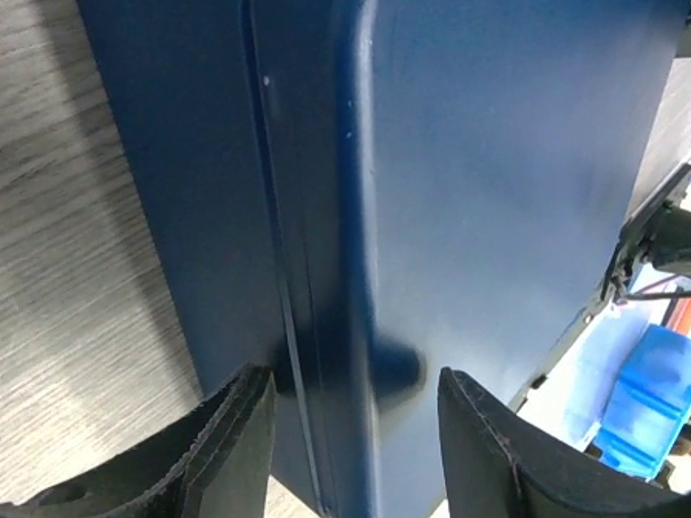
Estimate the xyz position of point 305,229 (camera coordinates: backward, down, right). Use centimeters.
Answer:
(-11.4, -0.5, -0.7)

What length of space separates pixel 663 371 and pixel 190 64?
0.958 m

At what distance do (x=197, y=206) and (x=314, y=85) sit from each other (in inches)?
2.00

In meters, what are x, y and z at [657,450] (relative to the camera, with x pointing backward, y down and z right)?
(-0.916, 0.302, 0.493)

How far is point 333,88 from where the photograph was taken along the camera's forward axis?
9.3cm

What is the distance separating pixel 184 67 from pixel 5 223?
0.177 feet

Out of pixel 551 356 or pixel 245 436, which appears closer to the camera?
pixel 245 436

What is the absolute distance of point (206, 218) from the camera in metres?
0.135

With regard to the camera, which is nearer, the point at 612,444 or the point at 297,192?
the point at 297,192

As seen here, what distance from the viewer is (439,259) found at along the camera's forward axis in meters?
0.135

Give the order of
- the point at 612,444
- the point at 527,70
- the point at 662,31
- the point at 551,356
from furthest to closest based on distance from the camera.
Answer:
the point at 612,444 > the point at 551,356 > the point at 662,31 > the point at 527,70

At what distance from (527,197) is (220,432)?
104 mm

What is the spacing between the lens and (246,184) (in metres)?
0.117

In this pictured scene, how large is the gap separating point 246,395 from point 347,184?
0.152ft

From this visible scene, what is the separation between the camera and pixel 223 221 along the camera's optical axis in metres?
0.131

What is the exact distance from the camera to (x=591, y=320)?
595 millimetres

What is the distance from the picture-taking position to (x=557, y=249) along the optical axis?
0.660 feet

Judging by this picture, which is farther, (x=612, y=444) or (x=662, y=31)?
(x=612, y=444)

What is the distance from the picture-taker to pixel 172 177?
135 millimetres

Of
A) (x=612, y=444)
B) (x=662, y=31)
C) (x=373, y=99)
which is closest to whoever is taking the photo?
(x=373, y=99)

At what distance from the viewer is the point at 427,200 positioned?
12.1 centimetres

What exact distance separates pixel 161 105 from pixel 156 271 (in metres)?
0.057

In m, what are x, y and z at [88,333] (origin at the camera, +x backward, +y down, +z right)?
(-0.157, 0.019, -0.066)
